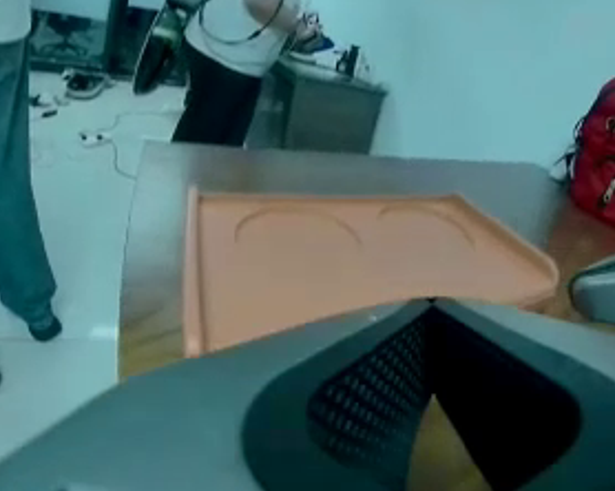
est. distance the point at [348, 290] to the box at pixel [346, 255] (mm): 32
the box at pixel [346, 255] distance from lens (mm): 217
the point at [217, 65] camera distance (mm): 1235
the point at [120, 34] to the point at [357, 65] dist (mm): 2782
estimated depth of the point at [120, 34] (mm): 2949
farthest of the point at [578, 40] and the point at [463, 295]: point at [578, 40]
deeper of the point at [357, 65] and the point at [348, 290]: point at [357, 65]
distance from camera to the point at [209, 268] (mm): 185
